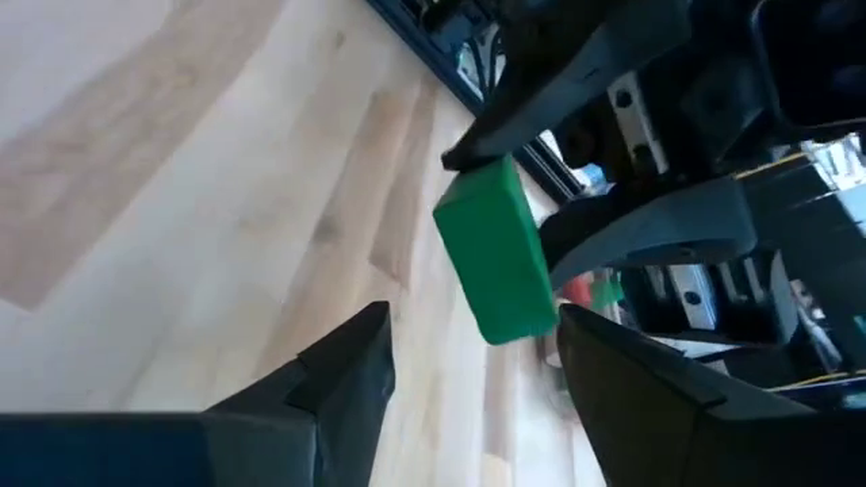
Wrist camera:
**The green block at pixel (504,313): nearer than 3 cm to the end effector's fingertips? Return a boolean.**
true

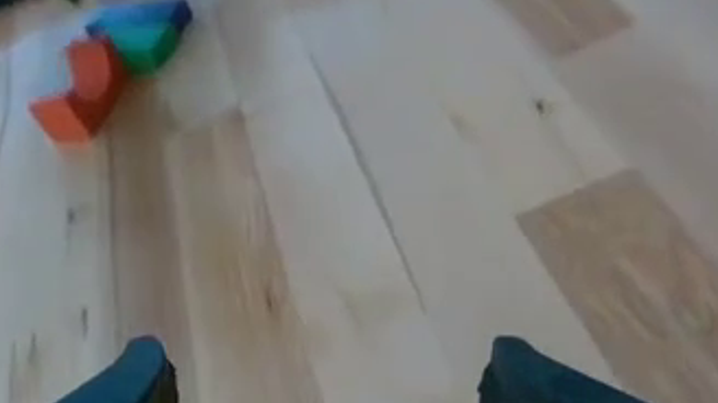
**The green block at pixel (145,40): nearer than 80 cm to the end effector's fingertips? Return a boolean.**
true

